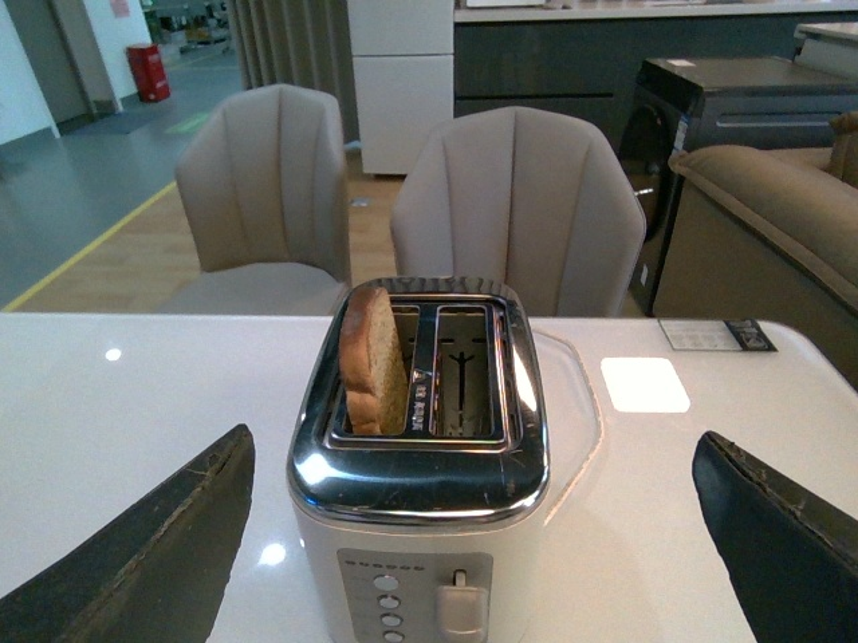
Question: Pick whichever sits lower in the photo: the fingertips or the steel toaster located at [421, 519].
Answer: The steel toaster located at [421, 519] is lower in the photo.

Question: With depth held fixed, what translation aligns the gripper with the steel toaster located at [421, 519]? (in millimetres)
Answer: Shift 12 millimeters to the left and 145 millimeters down.

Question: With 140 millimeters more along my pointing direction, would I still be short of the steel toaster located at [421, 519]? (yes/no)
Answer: no

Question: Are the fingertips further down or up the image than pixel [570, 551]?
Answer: The fingertips are further up in the image.

